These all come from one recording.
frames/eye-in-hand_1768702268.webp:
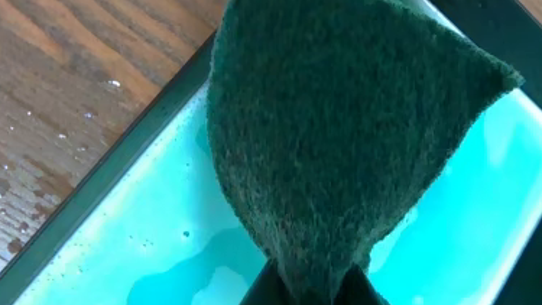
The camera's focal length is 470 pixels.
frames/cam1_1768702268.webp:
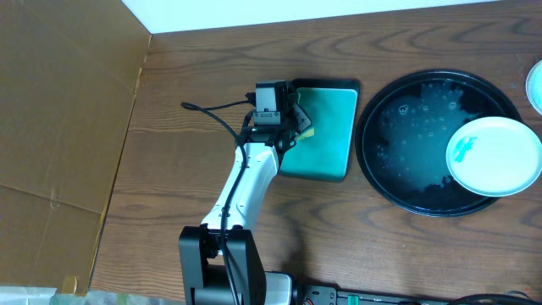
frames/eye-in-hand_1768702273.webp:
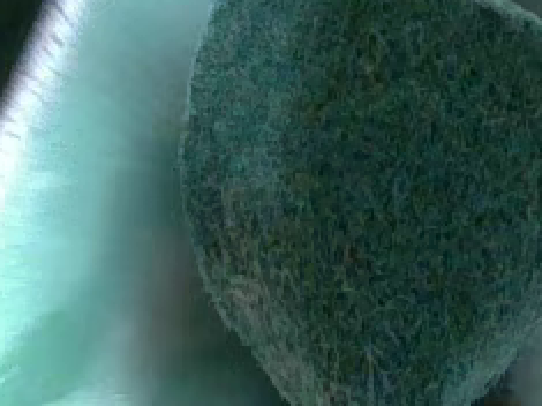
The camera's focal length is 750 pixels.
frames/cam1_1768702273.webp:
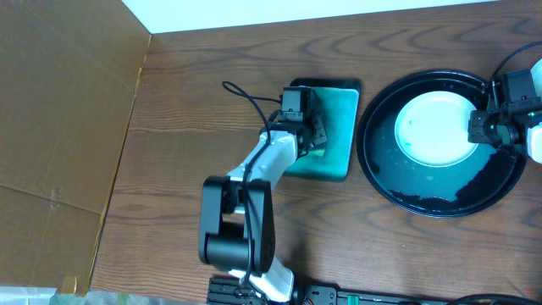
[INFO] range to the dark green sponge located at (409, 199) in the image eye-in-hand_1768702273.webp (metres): 0.080
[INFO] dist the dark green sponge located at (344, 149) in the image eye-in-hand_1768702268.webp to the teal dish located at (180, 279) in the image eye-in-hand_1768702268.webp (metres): 0.132
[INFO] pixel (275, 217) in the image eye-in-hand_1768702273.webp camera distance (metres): 0.085
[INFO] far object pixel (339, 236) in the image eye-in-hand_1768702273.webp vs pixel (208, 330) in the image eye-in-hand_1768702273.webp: pixel (208, 330) in the image eye-in-hand_1768702273.webp
